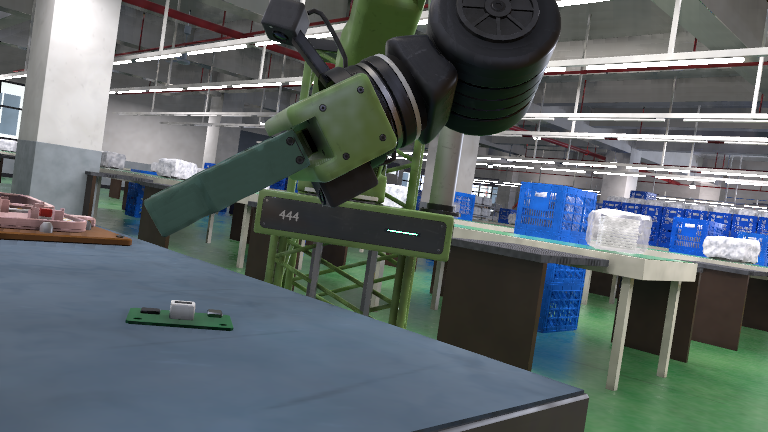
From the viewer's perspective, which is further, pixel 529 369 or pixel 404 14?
pixel 529 369

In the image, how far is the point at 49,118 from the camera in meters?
7.106

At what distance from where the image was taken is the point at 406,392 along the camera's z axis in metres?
0.299

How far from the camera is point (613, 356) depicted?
11.825 ft

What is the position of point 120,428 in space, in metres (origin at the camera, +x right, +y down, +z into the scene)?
(-0.089, 0.072, 0.211)

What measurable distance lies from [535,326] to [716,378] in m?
2.069

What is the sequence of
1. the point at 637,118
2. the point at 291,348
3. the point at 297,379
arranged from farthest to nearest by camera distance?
the point at 637,118 > the point at 291,348 > the point at 297,379

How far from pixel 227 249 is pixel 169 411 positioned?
7954 mm

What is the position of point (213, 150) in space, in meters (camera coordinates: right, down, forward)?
(-5.121, -1.967, 18.767)

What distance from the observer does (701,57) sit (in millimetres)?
4439

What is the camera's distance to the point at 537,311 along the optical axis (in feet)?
10.264

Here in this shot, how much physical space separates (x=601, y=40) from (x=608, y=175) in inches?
347.45

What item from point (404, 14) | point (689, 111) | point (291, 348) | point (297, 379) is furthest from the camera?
point (689, 111)

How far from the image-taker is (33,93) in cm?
726.8

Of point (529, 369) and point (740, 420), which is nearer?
point (529, 369)

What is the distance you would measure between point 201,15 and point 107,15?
5154 millimetres

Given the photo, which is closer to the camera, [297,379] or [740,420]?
[297,379]

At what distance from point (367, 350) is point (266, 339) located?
5.9 cm

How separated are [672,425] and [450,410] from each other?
326.8 centimetres

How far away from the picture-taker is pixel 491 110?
42.8cm

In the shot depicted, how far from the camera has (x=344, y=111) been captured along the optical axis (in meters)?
0.355

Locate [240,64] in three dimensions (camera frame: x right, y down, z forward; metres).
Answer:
(-3.294, -3.478, 14.344)

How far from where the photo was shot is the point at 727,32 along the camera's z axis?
695.9 cm
